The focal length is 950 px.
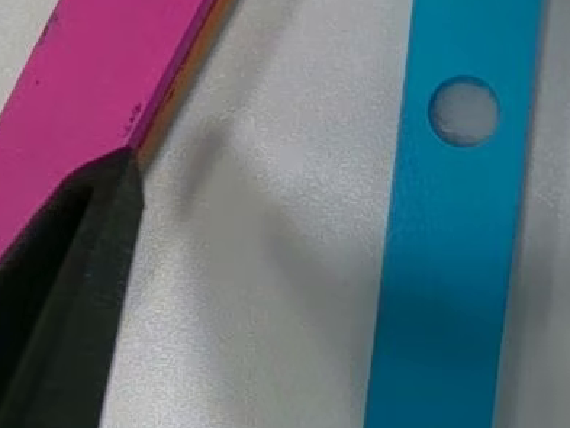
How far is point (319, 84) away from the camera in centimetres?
14.2

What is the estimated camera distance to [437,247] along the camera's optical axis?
0.130 metres

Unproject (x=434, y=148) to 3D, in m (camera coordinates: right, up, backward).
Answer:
(0.021, 0.009, -0.131)

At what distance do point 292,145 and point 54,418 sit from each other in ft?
0.207

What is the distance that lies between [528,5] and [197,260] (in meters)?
0.061

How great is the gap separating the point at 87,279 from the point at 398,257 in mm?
47

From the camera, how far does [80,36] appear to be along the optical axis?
0.452 feet

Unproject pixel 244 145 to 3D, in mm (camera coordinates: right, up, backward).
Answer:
(-6, 10, -144)

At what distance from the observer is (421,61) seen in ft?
0.431

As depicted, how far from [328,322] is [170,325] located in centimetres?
2.4

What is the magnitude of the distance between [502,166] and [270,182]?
3.5 cm

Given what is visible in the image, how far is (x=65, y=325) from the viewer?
95mm

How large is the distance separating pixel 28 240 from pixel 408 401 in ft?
0.184

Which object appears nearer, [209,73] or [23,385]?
[23,385]

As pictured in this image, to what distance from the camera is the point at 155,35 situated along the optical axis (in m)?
0.135

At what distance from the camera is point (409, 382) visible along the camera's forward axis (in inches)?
5.16

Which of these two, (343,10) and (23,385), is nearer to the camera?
(23,385)

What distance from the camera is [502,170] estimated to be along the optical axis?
5.08 inches

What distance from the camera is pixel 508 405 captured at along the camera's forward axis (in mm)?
134

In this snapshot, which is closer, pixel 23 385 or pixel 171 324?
pixel 23 385

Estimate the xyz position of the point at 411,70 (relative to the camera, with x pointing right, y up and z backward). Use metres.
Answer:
(0.018, 0.020, -0.132)
